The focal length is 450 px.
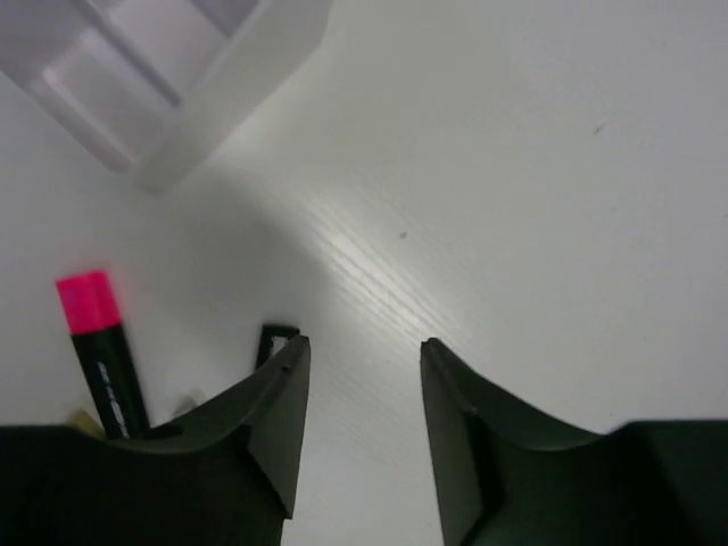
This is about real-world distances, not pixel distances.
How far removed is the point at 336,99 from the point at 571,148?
6.59 inches

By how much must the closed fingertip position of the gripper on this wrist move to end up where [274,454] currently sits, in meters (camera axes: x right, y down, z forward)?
(-0.016, 0.013, -0.062)

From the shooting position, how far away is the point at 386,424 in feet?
1.01

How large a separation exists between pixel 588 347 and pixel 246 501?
12.52 inches

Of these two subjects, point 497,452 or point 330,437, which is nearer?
point 497,452

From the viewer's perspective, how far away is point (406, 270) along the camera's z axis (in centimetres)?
29.9

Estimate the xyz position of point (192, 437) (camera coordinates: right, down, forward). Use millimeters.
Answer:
(-28, 25, 69)

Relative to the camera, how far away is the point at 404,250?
0.30 meters

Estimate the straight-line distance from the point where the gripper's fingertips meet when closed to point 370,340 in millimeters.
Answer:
151

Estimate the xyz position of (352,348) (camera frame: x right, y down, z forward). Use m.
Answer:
(-0.013, 0.046, 0.297)

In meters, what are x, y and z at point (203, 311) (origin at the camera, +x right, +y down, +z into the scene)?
(-0.105, 0.020, 0.277)

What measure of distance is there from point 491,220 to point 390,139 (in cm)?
8.8

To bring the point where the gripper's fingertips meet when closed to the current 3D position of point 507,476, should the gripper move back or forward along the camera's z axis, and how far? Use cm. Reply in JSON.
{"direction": "back", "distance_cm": 9.4}

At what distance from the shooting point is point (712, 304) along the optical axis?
0.35 meters

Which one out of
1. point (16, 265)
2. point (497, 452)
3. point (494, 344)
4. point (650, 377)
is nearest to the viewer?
point (497, 452)

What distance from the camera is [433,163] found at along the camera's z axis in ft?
0.97

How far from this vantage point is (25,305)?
25.8 centimetres

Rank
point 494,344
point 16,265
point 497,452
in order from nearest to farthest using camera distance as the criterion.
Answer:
point 497,452 < point 16,265 < point 494,344

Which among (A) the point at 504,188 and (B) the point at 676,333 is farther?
(B) the point at 676,333

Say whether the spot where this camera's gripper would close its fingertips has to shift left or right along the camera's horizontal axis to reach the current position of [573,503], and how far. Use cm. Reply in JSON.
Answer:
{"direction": "right", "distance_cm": 2.3}

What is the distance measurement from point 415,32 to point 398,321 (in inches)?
7.39

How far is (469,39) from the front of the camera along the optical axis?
0.958 ft

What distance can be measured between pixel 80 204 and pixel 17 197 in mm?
32

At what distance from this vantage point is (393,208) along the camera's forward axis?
0.963 feet

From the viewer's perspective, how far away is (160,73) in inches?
10.14

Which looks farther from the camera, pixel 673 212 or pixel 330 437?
pixel 673 212

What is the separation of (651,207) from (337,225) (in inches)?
9.22
